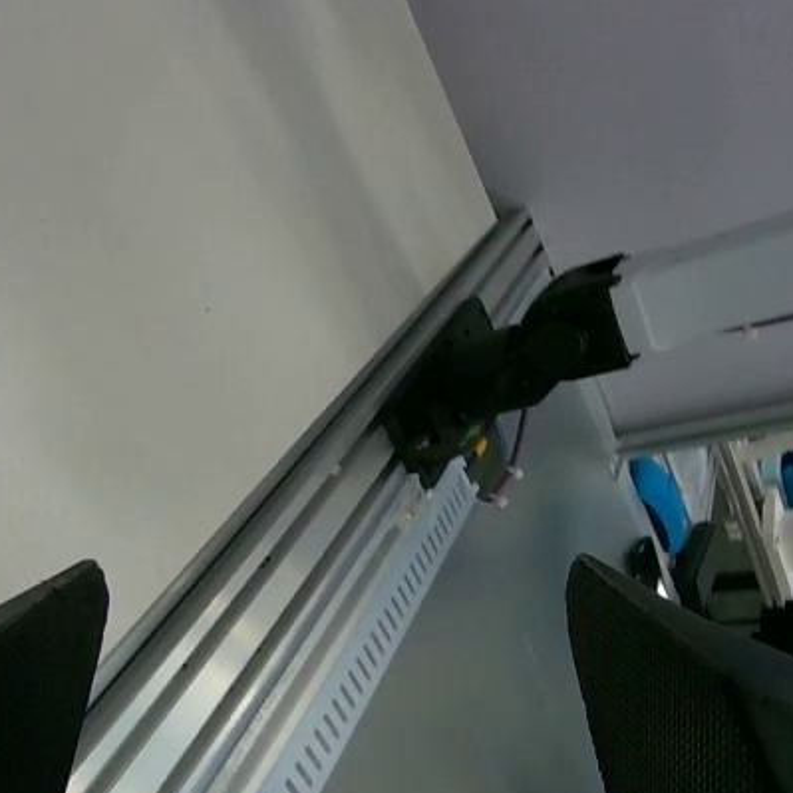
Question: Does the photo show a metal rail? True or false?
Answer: True

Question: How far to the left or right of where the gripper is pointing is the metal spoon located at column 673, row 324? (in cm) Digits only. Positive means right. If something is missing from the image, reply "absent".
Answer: absent

